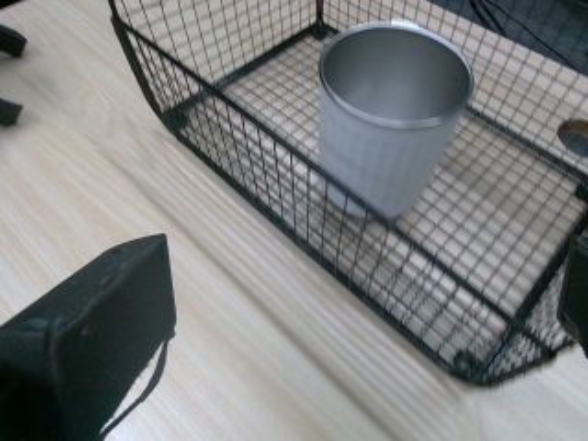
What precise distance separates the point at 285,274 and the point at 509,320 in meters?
0.155

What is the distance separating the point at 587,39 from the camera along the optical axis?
1271 millimetres

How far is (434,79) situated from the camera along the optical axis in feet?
0.788

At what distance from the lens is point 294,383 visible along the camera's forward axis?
0.785 feet

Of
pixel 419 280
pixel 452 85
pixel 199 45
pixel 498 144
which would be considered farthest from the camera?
pixel 199 45

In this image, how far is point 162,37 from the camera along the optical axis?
41.8 cm

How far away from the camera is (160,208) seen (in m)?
0.310

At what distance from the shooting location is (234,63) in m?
0.395

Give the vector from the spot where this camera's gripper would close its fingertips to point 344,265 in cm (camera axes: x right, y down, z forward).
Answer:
(1.6, 2.3, 16.4)

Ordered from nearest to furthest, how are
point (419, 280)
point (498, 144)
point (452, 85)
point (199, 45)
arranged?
1. point (452, 85)
2. point (419, 280)
3. point (498, 144)
4. point (199, 45)

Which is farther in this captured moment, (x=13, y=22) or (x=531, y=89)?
(x=13, y=22)

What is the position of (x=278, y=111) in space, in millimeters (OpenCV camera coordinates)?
(-13, -97, 358)

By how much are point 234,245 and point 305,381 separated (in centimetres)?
10.7

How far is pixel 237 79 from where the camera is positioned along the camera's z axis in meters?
0.381

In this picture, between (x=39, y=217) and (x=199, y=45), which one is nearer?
(x=39, y=217)

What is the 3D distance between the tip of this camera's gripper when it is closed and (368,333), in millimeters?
158

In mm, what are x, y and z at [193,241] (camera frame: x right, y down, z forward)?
(-71, 15, 294)

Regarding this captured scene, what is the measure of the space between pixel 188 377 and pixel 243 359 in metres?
0.034

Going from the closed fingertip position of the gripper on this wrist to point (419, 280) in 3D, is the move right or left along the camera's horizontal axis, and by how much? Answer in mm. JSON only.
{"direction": "right", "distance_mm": 68}

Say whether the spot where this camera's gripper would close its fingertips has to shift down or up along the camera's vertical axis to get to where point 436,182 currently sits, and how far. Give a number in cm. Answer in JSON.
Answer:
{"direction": "up", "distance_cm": 3.9}

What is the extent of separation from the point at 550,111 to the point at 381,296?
9.68 inches

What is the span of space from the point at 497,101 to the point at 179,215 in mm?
296

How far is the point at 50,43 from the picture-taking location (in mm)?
423

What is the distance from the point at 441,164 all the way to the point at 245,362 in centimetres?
21.4

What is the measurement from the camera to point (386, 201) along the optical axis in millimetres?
257

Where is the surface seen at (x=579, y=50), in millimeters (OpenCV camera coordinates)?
(951, -567, 1240)

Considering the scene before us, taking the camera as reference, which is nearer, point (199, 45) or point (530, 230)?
point (530, 230)
